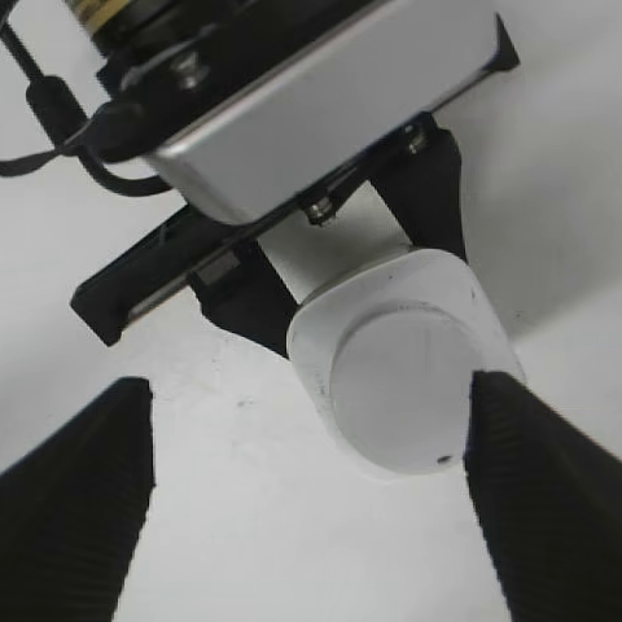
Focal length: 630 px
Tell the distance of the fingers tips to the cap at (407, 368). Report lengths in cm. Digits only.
3.0
